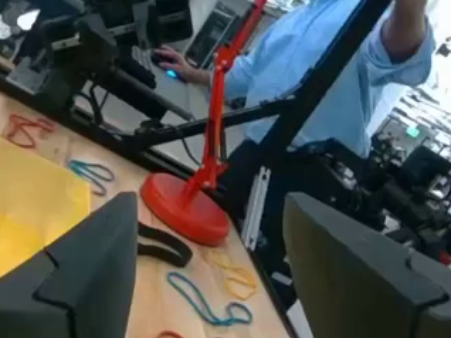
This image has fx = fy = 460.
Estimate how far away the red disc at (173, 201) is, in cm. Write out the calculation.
Physical size ≈ 10.9 cm
Edge pixels: (144, 182), (226, 236)
Size in the image = √((226 − 144)² + (236 − 182)²) = 98 px
Depth = focal length × physical size / size in the image = 460 × 10.9 / 98 = 51.2 cm
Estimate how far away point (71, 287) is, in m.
0.06
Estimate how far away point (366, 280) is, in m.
0.07
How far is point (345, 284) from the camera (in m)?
0.08
